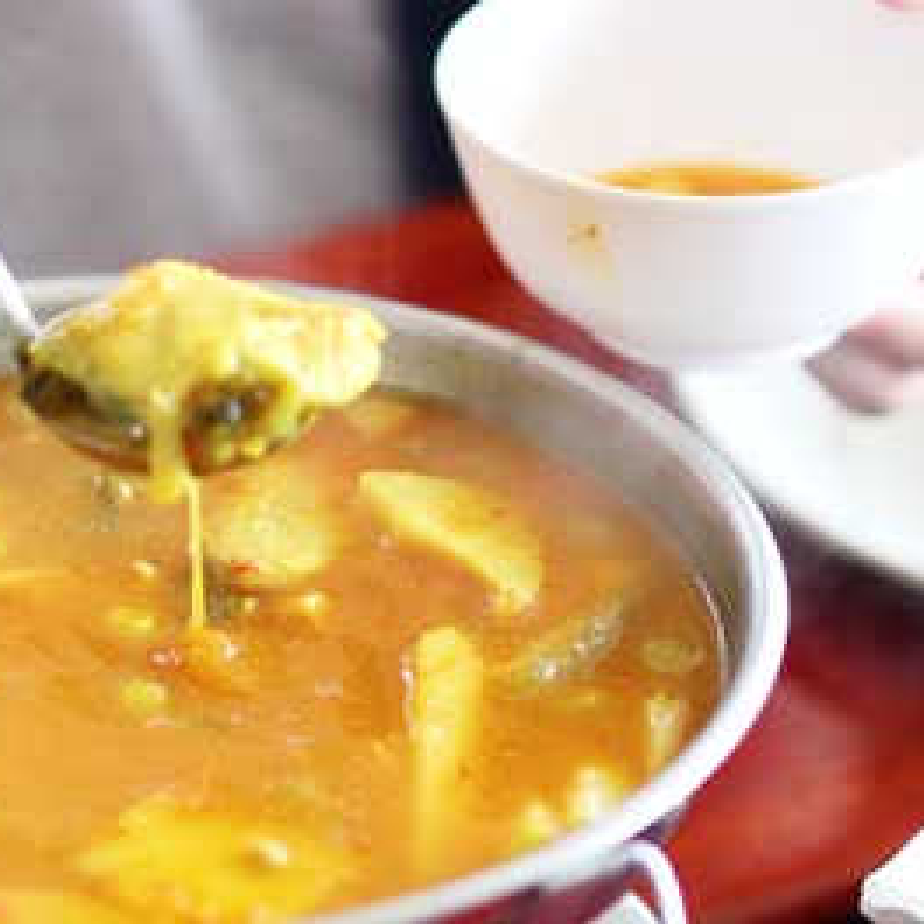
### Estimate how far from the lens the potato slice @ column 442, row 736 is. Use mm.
686 millimetres

